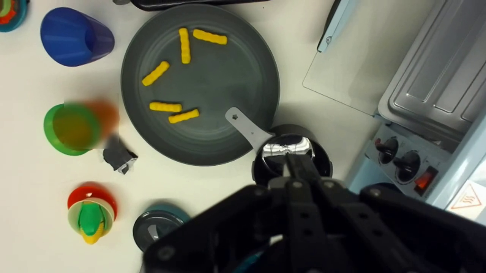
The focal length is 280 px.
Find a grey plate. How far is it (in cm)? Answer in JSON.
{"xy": [216, 83], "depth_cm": 46.2}
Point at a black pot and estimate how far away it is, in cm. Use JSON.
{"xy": [290, 130], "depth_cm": 43.6}
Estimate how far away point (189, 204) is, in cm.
54.4
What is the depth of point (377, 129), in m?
0.47
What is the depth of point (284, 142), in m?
0.45
